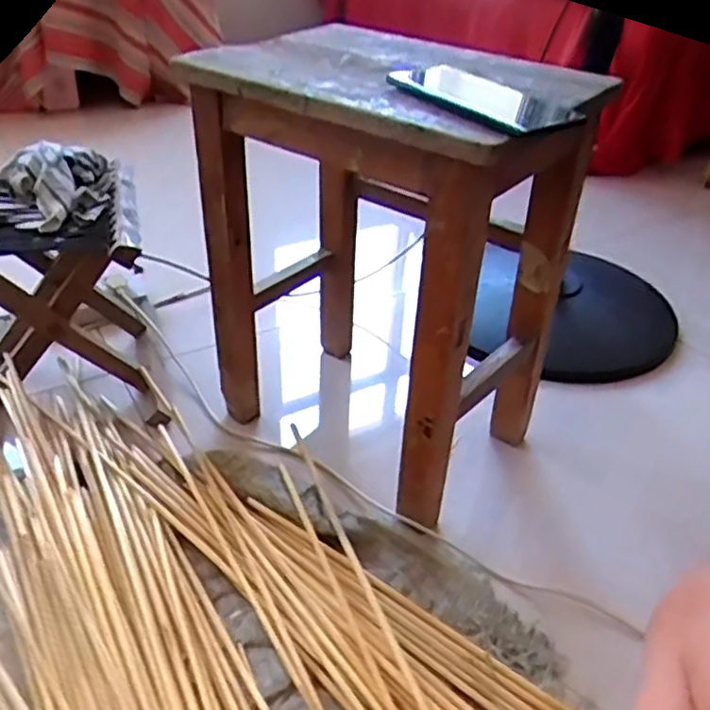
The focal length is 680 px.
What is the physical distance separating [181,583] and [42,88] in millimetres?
1631

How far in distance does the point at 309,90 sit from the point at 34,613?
495mm

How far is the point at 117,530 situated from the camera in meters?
0.690

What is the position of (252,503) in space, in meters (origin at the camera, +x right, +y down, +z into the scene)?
(-0.111, 0.161, 0.734)

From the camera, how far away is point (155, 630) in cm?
60.3

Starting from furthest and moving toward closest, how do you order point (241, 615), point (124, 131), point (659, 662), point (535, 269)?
point (124, 131) → point (535, 269) → point (241, 615) → point (659, 662)

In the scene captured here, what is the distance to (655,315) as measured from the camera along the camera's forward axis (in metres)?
1.169

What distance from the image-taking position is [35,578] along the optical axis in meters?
0.607

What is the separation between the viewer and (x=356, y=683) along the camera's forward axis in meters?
0.593

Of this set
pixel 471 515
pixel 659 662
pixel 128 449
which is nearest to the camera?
pixel 659 662

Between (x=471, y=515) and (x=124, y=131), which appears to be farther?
(x=124, y=131)

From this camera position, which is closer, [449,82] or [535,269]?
[449,82]

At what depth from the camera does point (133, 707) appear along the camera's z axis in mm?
537

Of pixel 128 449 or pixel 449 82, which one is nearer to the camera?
pixel 449 82

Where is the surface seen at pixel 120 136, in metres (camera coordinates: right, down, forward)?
(-0.702, -0.654, 2.033)

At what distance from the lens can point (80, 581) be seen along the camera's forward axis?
0.622m

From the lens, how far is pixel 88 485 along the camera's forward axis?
2.392 ft

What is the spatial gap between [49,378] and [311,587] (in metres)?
0.459

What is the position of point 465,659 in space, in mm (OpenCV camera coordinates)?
(101, 277, 619)

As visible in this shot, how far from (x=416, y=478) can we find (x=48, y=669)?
37.0 cm

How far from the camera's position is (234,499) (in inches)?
29.00

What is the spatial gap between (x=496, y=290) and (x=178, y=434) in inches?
22.02

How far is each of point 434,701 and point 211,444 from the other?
423mm
